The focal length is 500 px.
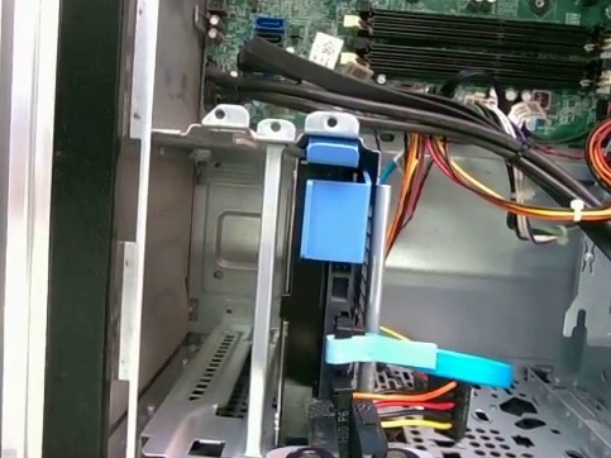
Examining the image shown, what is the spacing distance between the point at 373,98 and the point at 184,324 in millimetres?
170

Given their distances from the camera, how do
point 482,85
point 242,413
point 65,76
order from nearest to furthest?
point 65,76
point 242,413
point 482,85

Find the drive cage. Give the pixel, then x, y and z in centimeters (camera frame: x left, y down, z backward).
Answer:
(268, 281), at (1.2, 1.8, -17.0)

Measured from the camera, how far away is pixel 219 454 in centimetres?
18.4

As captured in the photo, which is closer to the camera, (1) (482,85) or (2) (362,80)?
(2) (362,80)

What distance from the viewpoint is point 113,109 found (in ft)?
0.48

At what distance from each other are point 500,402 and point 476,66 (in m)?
0.20

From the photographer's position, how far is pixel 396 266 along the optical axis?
0.33 m

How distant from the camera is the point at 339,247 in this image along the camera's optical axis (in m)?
0.17

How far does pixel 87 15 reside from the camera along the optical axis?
0.468 feet

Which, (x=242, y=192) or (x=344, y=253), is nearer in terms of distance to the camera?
(x=344, y=253)

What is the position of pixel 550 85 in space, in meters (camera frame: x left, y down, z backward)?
(-0.145, -0.085, -0.288)

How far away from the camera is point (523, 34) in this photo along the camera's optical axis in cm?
28.4

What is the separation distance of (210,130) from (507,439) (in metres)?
0.20

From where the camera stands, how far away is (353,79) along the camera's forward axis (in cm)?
22.7

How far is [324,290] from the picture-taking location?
172mm

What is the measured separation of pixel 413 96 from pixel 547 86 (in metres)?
0.11

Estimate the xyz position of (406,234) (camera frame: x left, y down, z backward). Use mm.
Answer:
(-65, 4, -322)
